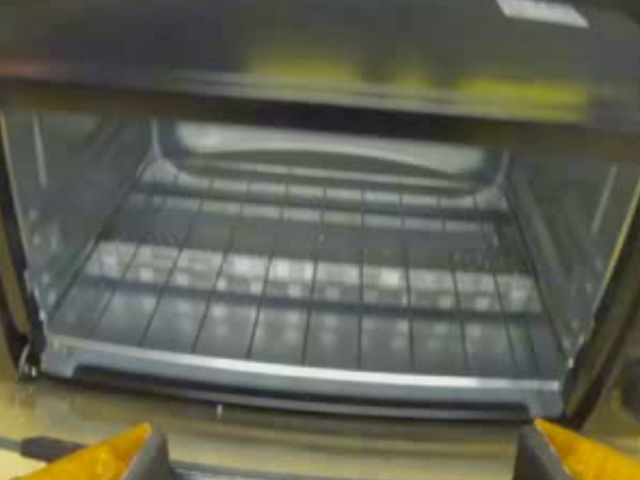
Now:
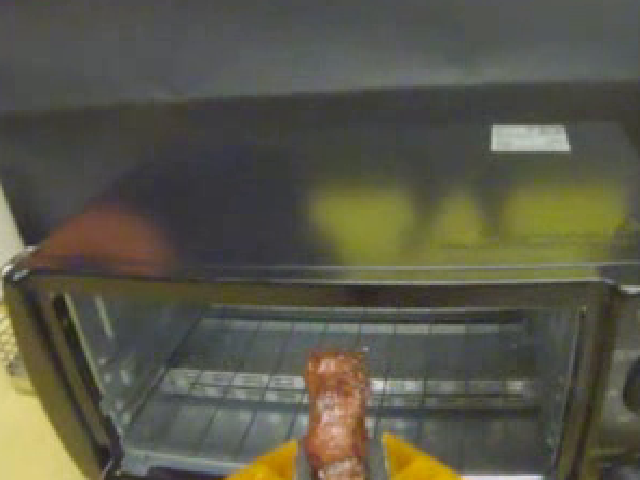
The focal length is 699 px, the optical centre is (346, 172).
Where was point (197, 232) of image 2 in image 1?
[183, 51]
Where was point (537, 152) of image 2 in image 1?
[550, 24]
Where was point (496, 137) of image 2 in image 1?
[503, 4]
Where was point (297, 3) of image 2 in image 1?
out of view
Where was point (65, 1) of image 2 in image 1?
out of view
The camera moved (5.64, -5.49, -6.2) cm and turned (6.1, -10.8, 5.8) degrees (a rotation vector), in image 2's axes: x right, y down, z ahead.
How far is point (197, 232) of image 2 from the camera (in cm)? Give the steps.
Same point in image 1: (183, 51)
Lens distortion: too large to triangulate
Depth ≈ 33.5 cm
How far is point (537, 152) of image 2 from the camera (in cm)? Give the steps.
Same point in image 1: (550, 24)
Lens distortion: too large to triangulate
Depth ≈ 40.4 cm
